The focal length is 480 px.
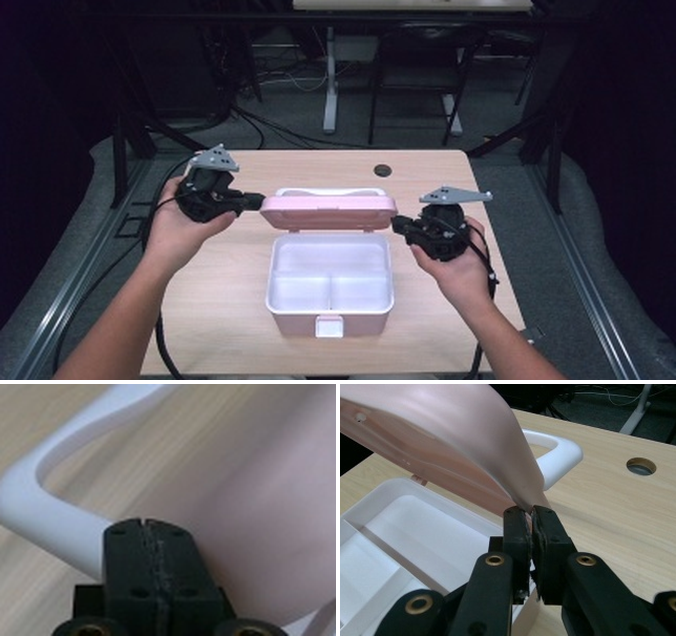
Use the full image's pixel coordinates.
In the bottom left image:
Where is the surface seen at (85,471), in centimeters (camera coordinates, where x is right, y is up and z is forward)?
(-7.5, 3.4, 42.5)

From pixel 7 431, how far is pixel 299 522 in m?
0.390

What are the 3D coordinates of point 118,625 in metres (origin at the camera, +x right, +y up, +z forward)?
(-0.008, -0.018, 0.074)

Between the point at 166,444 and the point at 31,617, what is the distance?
0.200m

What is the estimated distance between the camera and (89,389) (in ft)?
1.573

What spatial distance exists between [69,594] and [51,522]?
0.782 ft

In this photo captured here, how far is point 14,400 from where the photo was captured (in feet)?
1.522

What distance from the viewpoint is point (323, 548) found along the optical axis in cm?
10.4

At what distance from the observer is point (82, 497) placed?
0.411 m

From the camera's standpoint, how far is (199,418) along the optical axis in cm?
47.2

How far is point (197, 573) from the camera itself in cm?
8.9

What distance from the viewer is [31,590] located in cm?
36.1

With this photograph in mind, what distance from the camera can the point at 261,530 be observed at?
0.107 meters

